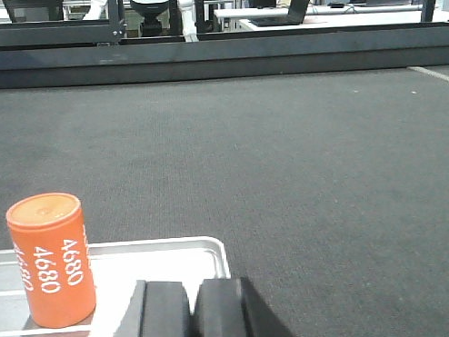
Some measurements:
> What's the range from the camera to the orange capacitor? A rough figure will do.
0.28 m
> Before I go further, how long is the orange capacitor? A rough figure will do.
0.09 m
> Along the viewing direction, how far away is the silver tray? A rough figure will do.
0.38 m
